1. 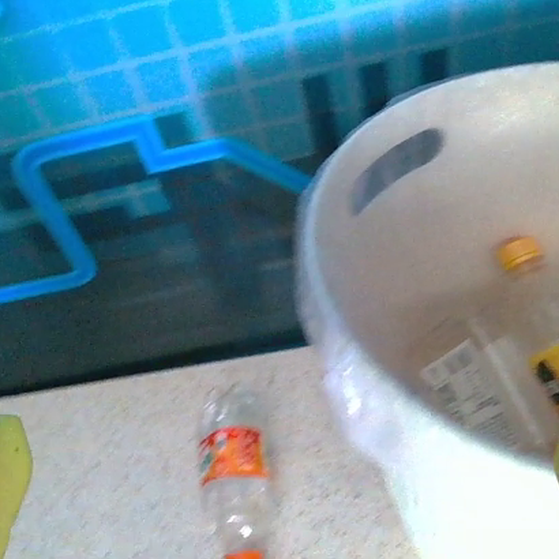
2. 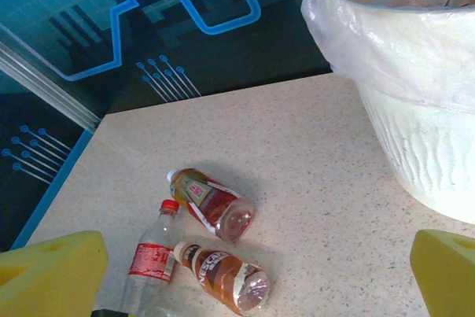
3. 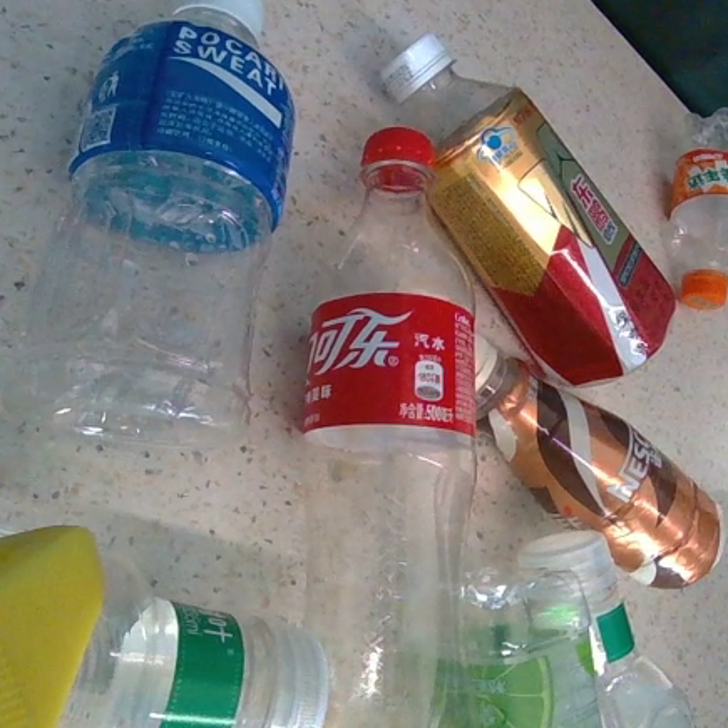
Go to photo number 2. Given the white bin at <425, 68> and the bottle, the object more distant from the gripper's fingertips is the bottle.
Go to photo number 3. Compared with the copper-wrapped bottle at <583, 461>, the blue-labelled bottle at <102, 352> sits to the left in the photo.
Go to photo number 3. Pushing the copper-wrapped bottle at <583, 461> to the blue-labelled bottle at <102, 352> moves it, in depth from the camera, closer
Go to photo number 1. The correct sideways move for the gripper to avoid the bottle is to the right.
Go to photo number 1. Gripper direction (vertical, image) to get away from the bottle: up.
